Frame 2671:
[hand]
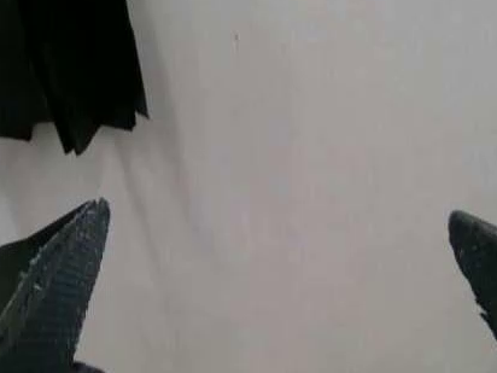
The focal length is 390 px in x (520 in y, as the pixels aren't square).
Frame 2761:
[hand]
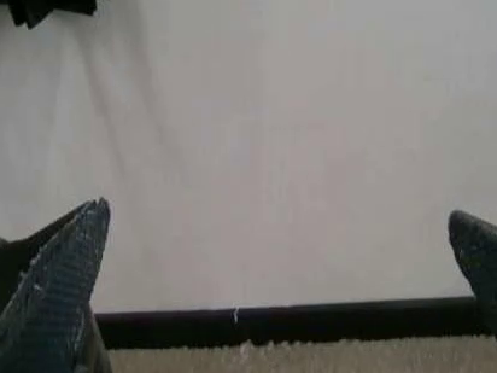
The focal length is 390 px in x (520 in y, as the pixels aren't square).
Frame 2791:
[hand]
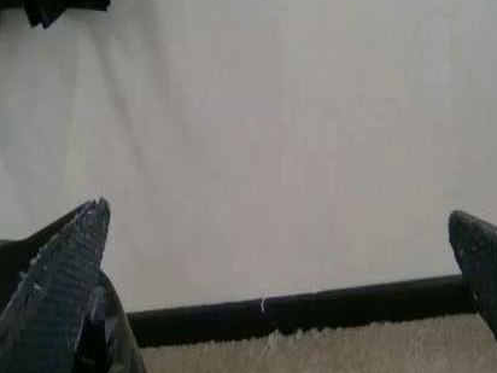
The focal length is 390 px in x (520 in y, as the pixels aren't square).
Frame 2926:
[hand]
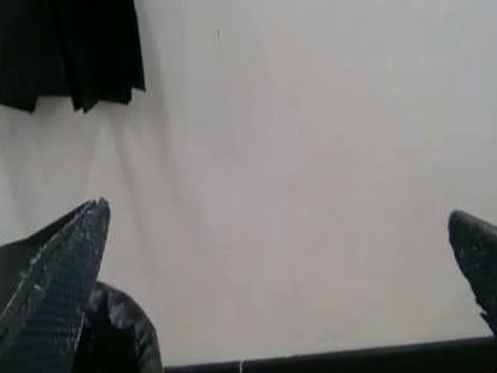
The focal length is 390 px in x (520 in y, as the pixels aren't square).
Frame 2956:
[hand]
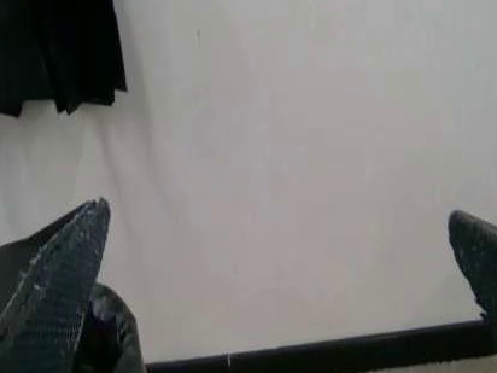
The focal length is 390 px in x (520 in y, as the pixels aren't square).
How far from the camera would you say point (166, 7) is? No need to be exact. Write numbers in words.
Fifty-four centimetres.
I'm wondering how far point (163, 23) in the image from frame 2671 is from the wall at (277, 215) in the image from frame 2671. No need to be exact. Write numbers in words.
Twenty-two centimetres.
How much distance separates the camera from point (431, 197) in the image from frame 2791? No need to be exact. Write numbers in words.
Fifty-three centimetres.
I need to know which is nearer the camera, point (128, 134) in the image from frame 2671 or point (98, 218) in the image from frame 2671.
Point (98, 218) in the image from frame 2671.
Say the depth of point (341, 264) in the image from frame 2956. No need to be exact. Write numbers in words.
Sixty-five centimetres.
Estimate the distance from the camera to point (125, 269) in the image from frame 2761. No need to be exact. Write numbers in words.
Fifty-seven centimetres.
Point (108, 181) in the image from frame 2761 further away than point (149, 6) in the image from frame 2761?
Yes.
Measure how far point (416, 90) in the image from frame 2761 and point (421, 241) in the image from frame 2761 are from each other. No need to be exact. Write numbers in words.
Seventeen centimetres.
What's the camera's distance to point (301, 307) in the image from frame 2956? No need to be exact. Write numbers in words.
Sixty-six centimetres.
